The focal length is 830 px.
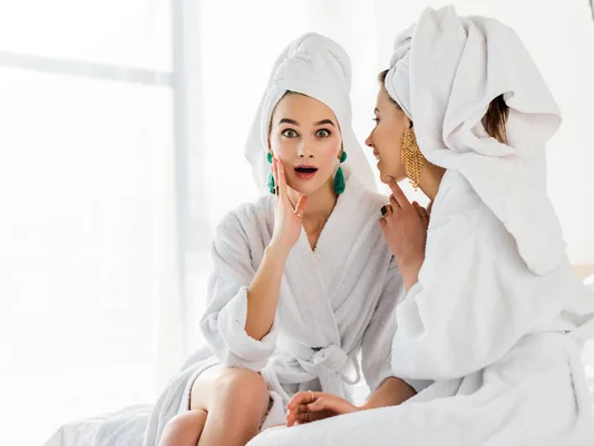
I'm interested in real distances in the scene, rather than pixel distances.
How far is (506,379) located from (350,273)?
1.91 feet

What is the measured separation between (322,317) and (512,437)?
0.63m

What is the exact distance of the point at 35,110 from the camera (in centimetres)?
337

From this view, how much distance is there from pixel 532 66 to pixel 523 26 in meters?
2.44

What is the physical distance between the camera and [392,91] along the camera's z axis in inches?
61.5

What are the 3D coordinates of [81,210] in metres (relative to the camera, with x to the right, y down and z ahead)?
(-0.91, -0.05, 3.51)

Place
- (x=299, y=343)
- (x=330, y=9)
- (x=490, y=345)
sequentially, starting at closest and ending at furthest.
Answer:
(x=490, y=345)
(x=299, y=343)
(x=330, y=9)

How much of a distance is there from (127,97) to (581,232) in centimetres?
209

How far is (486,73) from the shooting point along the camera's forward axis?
4.61ft

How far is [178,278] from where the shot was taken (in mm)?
3814

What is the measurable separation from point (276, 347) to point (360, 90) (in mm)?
2749

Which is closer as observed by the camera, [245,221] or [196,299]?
[245,221]

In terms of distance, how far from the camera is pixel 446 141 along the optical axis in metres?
1.40

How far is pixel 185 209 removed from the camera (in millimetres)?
3864

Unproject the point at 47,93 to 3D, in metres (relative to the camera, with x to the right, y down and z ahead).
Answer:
(-1.02, -0.53, 3.41)

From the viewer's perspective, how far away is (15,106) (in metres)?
3.31

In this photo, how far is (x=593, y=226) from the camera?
11.7 ft

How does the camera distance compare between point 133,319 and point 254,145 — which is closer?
point 254,145

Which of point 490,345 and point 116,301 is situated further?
point 116,301

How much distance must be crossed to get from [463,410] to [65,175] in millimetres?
2586

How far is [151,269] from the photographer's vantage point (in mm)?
3735

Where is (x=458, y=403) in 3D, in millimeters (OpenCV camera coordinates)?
(246, 274, 1256)

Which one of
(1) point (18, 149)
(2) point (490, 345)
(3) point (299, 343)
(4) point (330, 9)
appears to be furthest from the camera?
(4) point (330, 9)
